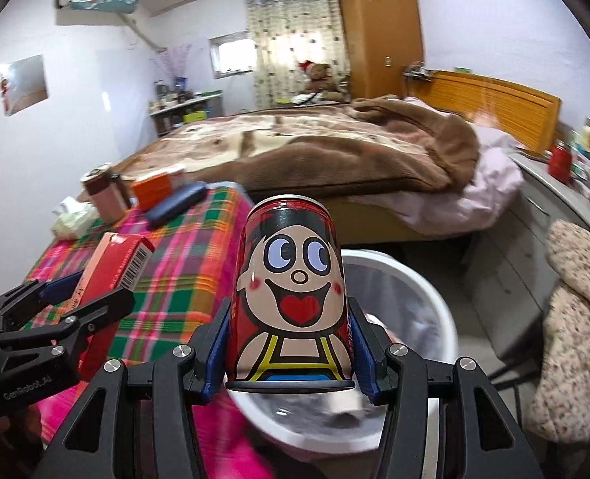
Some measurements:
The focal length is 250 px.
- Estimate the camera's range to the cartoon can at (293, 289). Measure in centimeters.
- 8.9 centimeters.
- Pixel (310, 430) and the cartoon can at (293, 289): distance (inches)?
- 7.9 inches.
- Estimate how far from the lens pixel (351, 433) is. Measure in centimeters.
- 19.5 centimeters.
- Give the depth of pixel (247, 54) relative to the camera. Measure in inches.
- 82.0 inches.
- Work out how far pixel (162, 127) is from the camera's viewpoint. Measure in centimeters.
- 221.4 centimeters.
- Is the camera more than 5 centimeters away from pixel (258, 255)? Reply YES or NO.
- YES.
